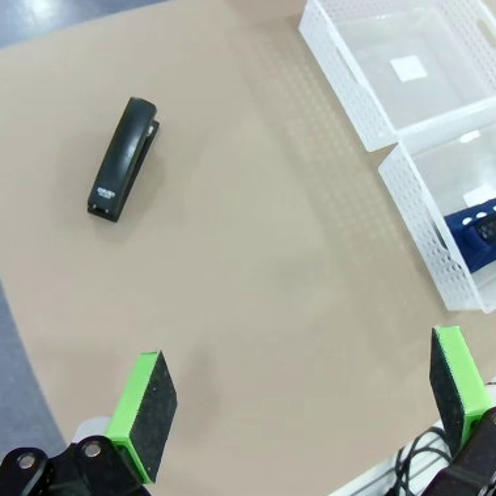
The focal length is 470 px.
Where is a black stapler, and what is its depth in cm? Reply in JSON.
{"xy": [122, 156], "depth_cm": 43.1}
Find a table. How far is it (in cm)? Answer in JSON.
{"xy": [274, 275], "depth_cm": 49.0}
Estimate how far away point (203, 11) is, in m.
0.566
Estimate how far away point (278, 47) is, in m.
0.578
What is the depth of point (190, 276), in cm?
46.6
